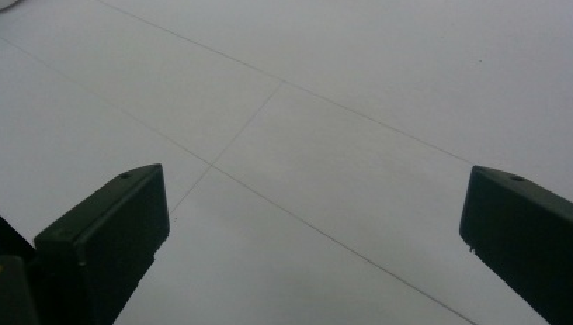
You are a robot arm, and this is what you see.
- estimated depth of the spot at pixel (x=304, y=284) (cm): 17.5
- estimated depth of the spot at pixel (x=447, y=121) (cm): 22.0
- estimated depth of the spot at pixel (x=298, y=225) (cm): 19.2
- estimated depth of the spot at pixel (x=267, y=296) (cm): 17.3
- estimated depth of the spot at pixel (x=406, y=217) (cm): 18.9
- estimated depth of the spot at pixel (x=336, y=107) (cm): 23.4
